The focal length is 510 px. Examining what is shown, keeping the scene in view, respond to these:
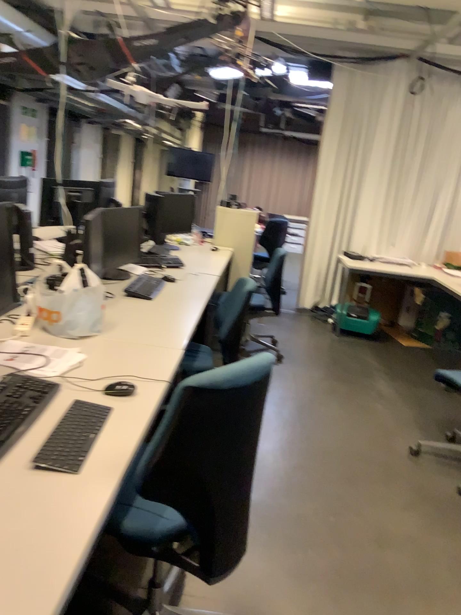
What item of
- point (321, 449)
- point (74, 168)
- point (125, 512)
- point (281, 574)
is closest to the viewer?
point (125, 512)

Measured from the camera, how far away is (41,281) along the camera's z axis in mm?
2137

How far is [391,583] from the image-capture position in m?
1.96

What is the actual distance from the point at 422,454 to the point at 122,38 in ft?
10.5

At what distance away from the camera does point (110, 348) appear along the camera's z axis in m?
1.99

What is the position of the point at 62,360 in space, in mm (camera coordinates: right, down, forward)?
(-597, 193, 1801)

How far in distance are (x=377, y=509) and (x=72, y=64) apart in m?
3.34

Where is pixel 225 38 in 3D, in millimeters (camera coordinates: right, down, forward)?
(-32, -1488, 2844)

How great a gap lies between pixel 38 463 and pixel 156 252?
2.59 metres

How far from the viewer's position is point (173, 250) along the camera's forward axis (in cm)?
412

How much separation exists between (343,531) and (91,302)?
1.46m

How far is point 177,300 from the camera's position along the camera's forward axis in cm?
280

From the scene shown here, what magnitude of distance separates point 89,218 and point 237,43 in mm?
1338

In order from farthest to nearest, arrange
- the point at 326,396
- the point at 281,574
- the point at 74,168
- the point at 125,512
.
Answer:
1. the point at 74,168
2. the point at 326,396
3. the point at 281,574
4. the point at 125,512

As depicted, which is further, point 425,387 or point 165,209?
point 165,209

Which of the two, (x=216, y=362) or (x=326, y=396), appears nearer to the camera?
(x=216, y=362)

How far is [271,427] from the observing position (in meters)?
3.07

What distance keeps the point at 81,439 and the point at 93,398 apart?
0.24 metres

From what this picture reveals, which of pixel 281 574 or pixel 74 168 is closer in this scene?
pixel 281 574

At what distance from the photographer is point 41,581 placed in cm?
86

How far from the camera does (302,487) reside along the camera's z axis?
2494mm

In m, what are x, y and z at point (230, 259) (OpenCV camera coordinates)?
(-0.01, -0.41, 4.56)

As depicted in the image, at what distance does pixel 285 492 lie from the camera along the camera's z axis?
7.99 ft
